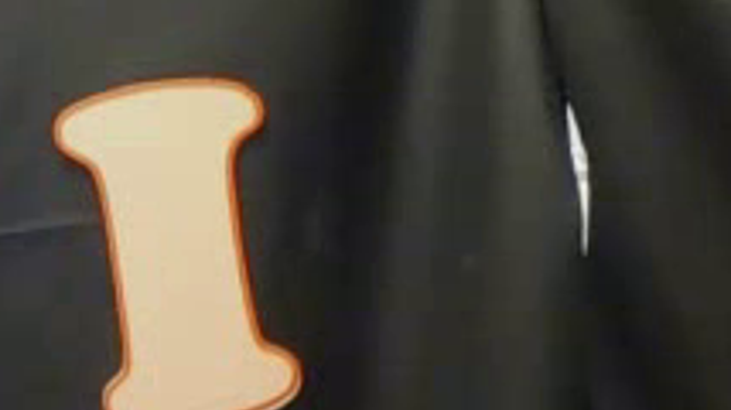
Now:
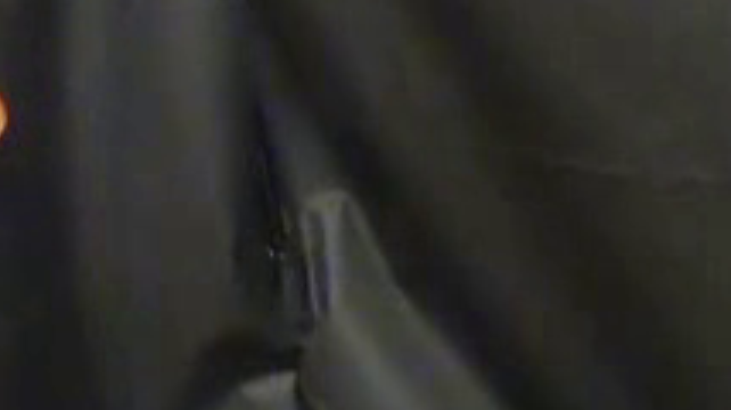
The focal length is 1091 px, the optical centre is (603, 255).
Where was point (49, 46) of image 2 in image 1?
[358, 305]
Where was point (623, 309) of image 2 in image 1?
out of view
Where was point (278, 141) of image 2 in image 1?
out of view
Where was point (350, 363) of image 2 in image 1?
out of view
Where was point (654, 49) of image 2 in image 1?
out of view
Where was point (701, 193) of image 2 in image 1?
out of view
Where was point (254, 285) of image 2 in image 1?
out of view
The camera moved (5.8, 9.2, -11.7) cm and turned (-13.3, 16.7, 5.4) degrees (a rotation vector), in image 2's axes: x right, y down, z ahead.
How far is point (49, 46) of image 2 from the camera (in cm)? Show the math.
Same point in image 1: (358, 305)
Lens distortion: too large to triangulate
Depth ≈ 88.3 cm
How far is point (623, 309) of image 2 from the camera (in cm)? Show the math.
Same point in image 1: out of view, so can't triangulate
Depth ≈ 78.1 cm
